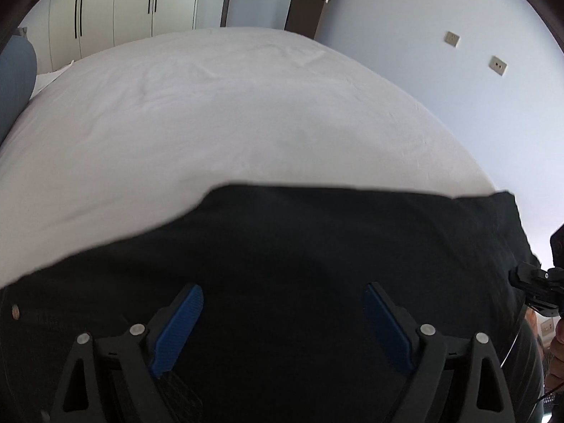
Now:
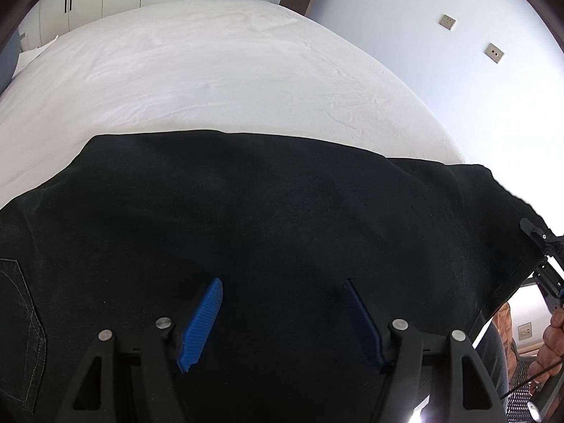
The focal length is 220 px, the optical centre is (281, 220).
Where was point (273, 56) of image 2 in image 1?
[336, 99]
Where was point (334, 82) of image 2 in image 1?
[393, 126]
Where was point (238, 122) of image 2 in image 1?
[349, 173]
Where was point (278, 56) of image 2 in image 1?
[339, 98]
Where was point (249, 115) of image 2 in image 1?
[353, 166]
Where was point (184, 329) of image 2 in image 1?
on the gripper
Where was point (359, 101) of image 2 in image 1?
[416, 144]
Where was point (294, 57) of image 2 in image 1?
[351, 99]
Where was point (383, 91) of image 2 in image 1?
[426, 130]
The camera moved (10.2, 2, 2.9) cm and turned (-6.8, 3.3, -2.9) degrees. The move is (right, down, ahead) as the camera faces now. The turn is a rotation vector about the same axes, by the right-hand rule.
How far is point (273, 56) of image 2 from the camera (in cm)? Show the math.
In image 1: (336, 99)
Lens distortion: too large to triangulate
Depth by eye ≈ 28.4 cm
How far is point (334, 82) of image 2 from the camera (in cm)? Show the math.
In image 1: (393, 126)
Lens distortion: too large to triangulate
Depth by eye ≈ 27.5 cm
